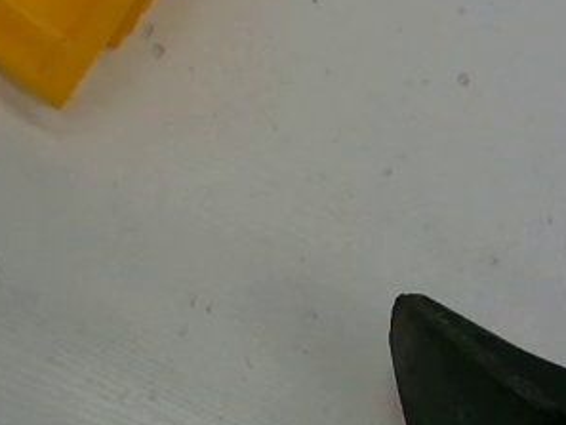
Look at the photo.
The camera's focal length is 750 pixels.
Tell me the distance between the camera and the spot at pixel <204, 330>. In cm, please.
33.0
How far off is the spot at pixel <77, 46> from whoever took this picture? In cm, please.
29.4
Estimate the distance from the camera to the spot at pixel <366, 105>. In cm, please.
40.5
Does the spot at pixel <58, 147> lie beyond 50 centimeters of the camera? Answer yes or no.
no
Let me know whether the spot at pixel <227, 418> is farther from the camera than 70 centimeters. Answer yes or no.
no
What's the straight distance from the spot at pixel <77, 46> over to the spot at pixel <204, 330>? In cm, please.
13.4
